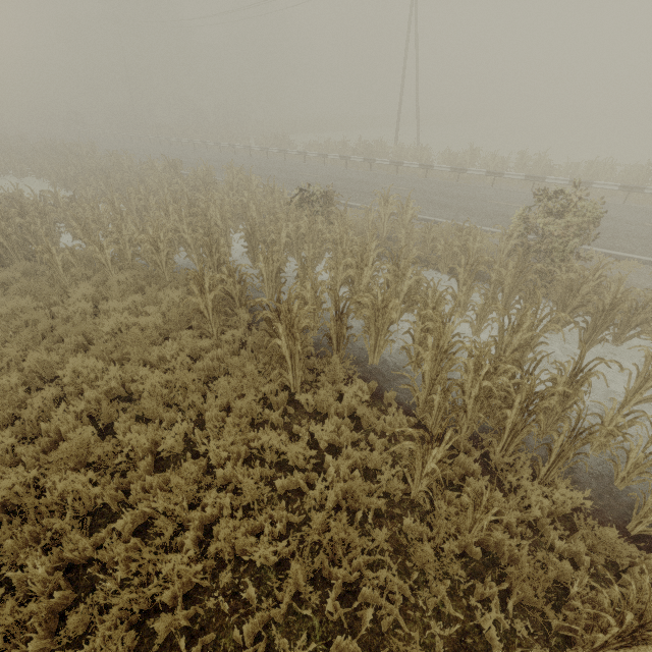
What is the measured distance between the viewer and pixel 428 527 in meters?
4.29

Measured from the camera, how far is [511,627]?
11.7 feet

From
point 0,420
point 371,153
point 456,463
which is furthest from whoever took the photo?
point 371,153

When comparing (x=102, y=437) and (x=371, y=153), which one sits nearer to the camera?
(x=102, y=437)

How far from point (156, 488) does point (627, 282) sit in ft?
41.7

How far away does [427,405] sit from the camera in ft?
18.6

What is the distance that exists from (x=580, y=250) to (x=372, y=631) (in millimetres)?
12700

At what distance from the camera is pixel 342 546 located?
4000 millimetres

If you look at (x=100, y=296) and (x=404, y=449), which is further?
(x=100, y=296)

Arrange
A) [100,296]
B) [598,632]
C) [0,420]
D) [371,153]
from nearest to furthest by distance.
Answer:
1. [598,632]
2. [0,420]
3. [100,296]
4. [371,153]

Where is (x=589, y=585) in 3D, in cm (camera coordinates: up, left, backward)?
(-307, -312, -386)

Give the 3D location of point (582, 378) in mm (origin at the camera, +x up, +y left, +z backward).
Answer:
(-764, -3733, -4750)

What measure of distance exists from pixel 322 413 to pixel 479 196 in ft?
50.1

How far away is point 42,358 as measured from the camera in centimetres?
680

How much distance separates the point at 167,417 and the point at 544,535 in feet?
19.5

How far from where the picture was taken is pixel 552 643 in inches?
136

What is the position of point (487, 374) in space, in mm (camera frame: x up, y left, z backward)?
(-731, -2440, -4926)

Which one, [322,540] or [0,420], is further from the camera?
[0,420]

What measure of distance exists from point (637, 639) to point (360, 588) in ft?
8.22

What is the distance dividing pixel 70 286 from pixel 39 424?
4.20 metres

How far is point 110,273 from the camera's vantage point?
9.63 metres
